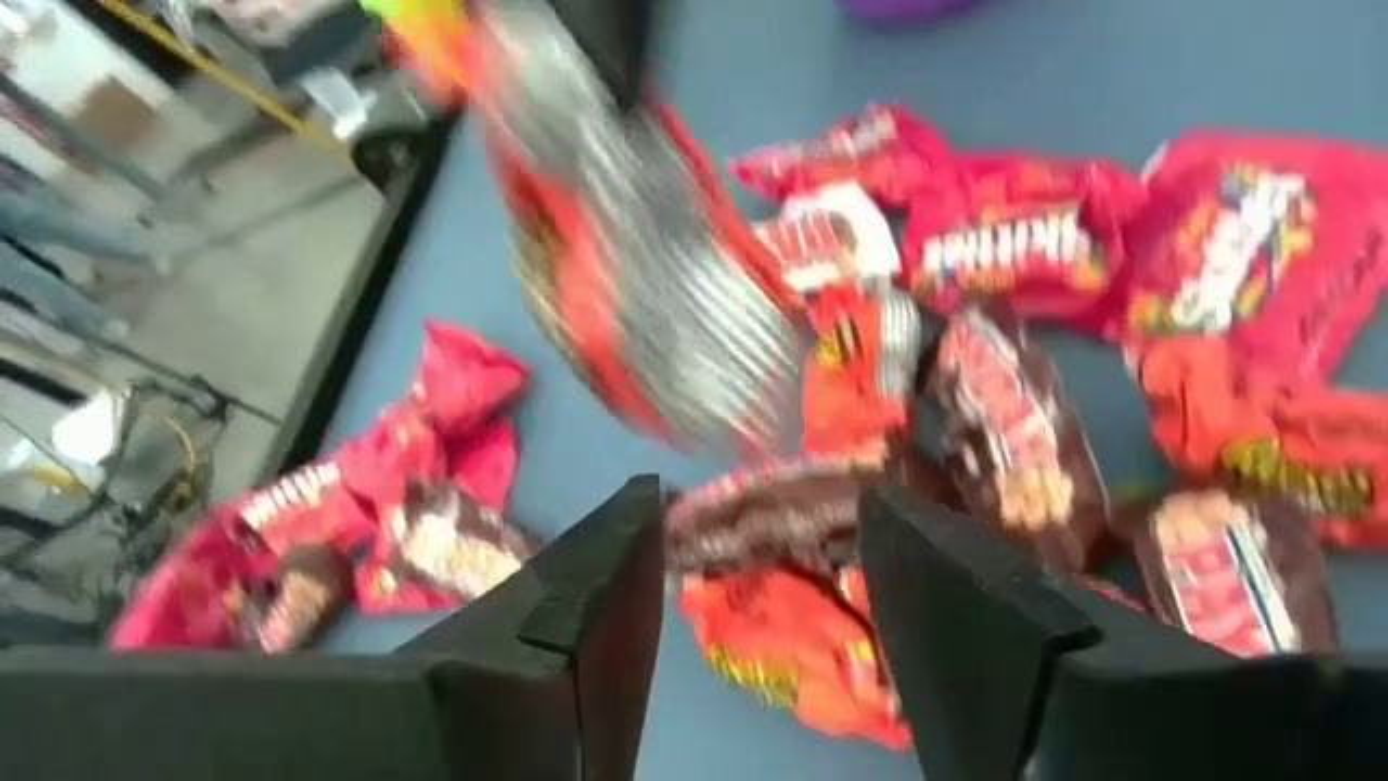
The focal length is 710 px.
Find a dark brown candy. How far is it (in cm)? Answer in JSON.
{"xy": [1020, 458], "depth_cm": 17.1}
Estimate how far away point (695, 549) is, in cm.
21.3
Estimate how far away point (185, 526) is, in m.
2.141
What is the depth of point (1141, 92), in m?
0.248
